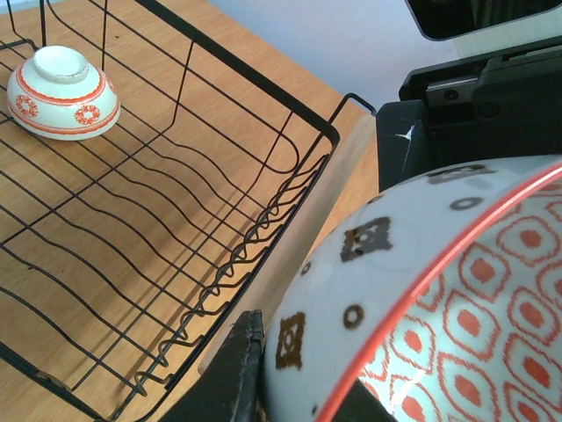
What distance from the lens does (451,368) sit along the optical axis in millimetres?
119

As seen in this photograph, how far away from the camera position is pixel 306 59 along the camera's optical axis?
0.743 metres

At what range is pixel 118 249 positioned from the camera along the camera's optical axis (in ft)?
1.115

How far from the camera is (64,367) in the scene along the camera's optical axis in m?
0.280

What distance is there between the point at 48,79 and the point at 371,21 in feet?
1.832

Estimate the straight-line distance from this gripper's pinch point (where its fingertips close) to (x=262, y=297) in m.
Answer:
0.077

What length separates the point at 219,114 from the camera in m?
0.533

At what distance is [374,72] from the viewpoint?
2.311ft

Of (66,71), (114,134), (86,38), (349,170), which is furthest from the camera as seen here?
(86,38)

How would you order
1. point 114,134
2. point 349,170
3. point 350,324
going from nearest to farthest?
point 350,324 < point 349,170 < point 114,134

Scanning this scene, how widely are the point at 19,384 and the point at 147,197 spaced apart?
0.206 m

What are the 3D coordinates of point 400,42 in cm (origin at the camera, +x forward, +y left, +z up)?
(65.2, -23.5, 31.7)

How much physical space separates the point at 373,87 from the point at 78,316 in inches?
26.24

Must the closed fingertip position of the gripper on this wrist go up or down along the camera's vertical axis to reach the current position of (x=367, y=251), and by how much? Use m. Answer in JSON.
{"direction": "up", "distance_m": 0.025}

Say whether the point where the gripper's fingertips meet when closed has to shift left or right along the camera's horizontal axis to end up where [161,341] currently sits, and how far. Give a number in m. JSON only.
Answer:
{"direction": "left", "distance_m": 0.110}

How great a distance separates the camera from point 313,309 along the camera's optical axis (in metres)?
0.068

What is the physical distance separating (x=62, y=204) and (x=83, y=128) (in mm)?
91

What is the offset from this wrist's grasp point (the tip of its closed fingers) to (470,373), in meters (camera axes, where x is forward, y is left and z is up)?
(0.022, -0.066, -0.023)

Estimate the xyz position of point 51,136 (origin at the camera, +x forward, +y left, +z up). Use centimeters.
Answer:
(36.8, 24.5, 7.7)

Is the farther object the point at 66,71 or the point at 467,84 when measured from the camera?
the point at 66,71

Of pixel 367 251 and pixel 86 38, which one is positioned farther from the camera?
pixel 86 38

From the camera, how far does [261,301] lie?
0.557 ft

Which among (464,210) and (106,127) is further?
(106,127)

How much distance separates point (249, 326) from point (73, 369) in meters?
0.280

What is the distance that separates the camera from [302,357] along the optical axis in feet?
0.204

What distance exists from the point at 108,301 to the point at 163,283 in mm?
53

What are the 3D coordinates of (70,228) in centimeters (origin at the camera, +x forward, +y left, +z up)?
(34.3, 20.9, -2.0)
